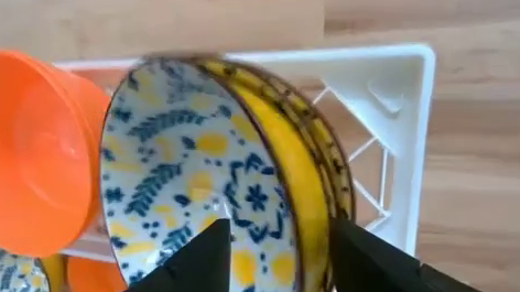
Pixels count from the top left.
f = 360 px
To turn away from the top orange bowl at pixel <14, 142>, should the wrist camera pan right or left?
Right
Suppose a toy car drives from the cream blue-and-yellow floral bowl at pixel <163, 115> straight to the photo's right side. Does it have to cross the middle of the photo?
Yes
